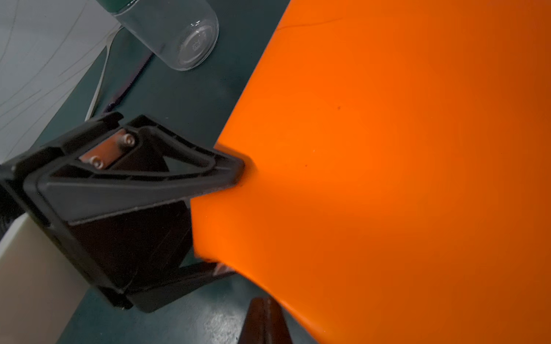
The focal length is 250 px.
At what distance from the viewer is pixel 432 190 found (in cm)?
8.5

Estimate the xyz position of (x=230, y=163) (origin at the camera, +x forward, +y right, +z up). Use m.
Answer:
(0.115, -0.021, 0.004)

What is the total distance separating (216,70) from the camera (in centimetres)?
28.6

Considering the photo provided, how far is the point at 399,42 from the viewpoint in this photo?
11.1cm

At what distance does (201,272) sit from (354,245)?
86 mm

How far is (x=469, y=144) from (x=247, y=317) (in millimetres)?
89

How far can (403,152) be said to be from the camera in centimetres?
9.4

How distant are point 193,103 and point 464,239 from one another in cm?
27.2

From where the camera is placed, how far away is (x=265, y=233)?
4.15 inches

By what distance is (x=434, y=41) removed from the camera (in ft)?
0.343

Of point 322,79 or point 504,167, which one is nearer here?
point 504,167

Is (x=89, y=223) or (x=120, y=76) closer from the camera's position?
(x=89, y=223)

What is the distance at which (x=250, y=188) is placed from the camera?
115 mm

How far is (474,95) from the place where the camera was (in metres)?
0.090

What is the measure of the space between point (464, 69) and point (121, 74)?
1.520ft

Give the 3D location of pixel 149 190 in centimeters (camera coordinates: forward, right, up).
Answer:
(10.5, -5.6, -0.8)

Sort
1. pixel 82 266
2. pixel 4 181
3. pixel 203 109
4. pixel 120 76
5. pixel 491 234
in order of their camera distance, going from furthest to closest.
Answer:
pixel 120 76 > pixel 203 109 > pixel 82 266 > pixel 4 181 > pixel 491 234

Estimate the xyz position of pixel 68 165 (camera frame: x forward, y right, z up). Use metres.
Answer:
(0.108, -0.097, 0.003)

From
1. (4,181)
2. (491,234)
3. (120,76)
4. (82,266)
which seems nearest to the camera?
(491,234)

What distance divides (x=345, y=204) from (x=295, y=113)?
47mm

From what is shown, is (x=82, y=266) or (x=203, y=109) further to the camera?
(x=203, y=109)

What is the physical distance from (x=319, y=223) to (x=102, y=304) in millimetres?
258

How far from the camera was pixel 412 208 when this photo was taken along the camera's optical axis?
86 millimetres
